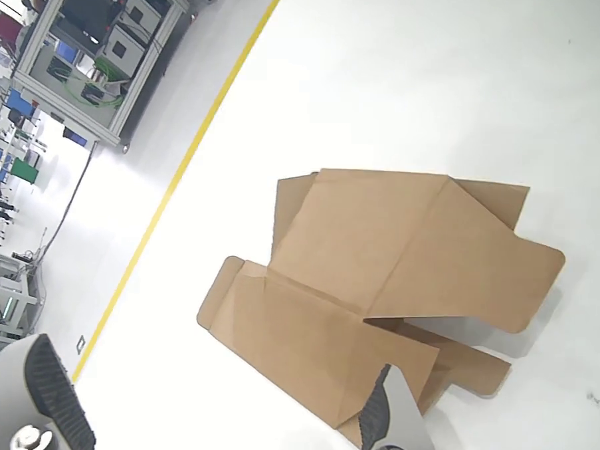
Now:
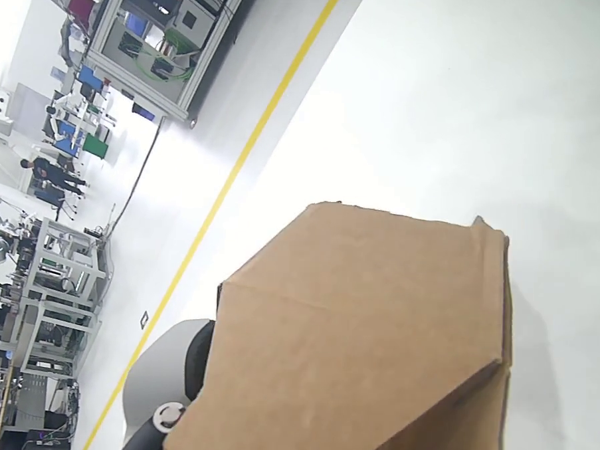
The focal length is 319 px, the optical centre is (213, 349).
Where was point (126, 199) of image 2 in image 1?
[58, 224]
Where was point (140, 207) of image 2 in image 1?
[73, 231]
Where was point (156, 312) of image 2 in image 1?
[93, 336]
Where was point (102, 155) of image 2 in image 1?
[32, 180]
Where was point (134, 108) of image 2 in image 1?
[65, 133]
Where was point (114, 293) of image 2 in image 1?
[47, 319]
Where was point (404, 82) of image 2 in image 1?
[317, 68]
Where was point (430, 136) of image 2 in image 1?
[345, 112]
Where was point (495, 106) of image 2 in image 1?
[402, 77]
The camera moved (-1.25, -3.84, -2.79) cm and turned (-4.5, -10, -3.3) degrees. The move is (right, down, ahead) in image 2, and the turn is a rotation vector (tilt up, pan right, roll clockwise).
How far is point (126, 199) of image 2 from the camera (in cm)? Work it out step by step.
Same point in image 1: (58, 224)
Lens distortion: small
Without the rotation = (58, 224) rotated by (4.5, 10, 3.3) degrees = (126, 196)
Shift in y = 196 - 199 = -3 px, too small to triangulate
Depth by eye ≈ 390.9 cm
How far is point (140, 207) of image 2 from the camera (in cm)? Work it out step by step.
Same point in image 1: (73, 231)
Lens distortion: small
Without the rotation = (73, 231) rotated by (4.5, 10, 3.3) degrees = (139, 203)
Shift in y = 203 - 207 = -4 px, too small to triangulate
Depth by eye ≈ 332.3 cm
